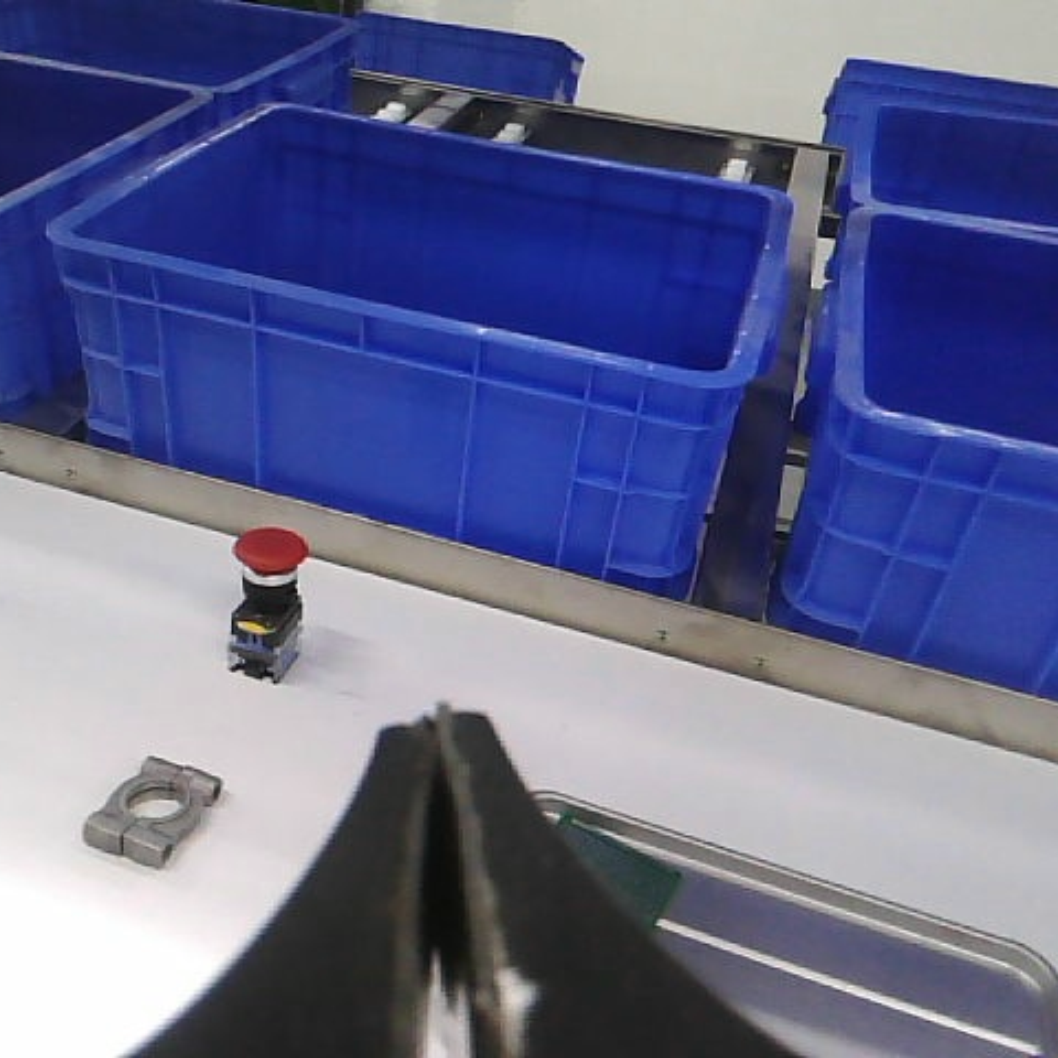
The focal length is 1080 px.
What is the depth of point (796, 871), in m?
0.491
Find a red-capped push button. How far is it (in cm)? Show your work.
Position in the image: (270, 549)
Edges: (234, 552), (307, 552)
Span in the image = 307 - 234 = 73 px
Physical span ≈ 3.7 cm
Distance = focal length × physical span / span in the image = 1080 × 3.7 / 73 = 54.7 cm
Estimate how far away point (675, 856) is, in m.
0.500
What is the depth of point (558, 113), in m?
1.480
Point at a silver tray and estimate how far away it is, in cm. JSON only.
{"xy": [851, 975], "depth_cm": 45.2}
